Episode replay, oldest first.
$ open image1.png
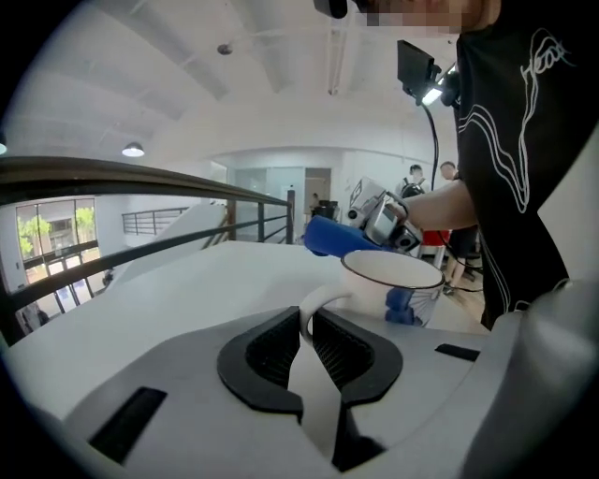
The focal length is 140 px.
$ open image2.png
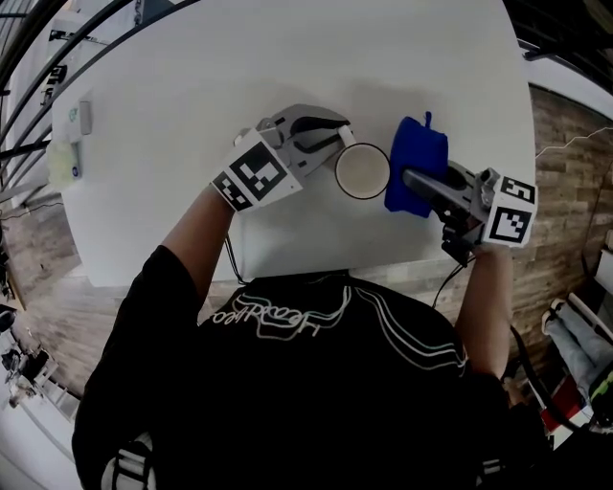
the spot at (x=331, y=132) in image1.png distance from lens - 2.49 m
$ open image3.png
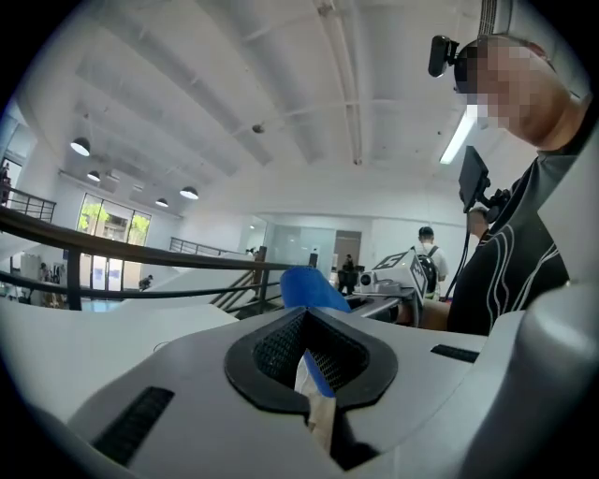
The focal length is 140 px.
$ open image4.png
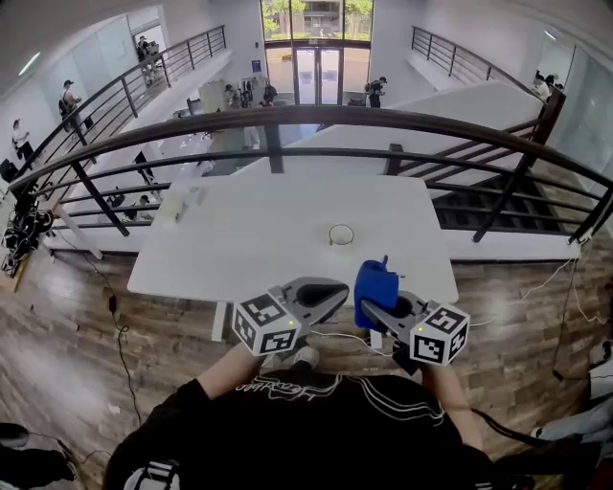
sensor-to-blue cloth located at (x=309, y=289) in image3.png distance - 0.13 m
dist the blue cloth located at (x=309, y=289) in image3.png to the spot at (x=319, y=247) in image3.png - 4.91 m
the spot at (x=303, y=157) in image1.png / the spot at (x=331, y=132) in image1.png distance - 1.50 m
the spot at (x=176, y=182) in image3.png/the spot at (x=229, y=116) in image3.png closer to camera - the spot at (x=229, y=116) in image3.png
